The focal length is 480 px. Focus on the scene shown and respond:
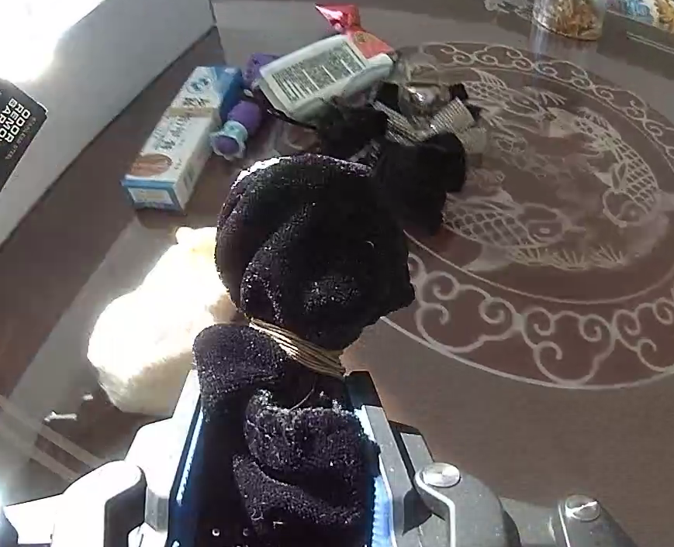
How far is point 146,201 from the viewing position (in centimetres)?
29.1

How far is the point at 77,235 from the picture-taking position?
0.290 metres

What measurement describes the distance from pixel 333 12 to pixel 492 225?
27.2 cm

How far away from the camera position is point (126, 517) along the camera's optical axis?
6.7 centimetres

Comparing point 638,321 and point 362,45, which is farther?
point 362,45

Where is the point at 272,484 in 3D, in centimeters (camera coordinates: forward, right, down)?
(8.8, -1.2, 4.2)

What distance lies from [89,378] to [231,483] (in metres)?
0.180

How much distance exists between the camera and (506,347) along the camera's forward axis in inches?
9.17

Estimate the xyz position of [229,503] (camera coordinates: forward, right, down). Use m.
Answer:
(0.087, -0.021, 0.047)

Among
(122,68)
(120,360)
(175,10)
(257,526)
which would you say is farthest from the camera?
(175,10)

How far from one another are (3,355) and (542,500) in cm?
30.6

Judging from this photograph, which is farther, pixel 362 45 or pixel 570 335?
pixel 362 45

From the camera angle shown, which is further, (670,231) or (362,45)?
(362,45)

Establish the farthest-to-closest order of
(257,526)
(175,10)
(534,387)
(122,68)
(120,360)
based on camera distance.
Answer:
(175,10) > (122,68) > (534,387) > (120,360) > (257,526)

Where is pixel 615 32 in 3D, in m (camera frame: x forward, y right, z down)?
(0.439, 0.337, -0.274)

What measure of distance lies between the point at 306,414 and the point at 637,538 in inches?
7.71

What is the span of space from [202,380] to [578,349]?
0.205m

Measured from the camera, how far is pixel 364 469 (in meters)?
0.091

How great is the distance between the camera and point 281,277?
110 millimetres

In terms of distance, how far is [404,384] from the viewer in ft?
0.737

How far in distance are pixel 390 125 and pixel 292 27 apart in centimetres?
23.3

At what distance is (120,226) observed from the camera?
0.960 feet

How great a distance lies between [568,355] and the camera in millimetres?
228
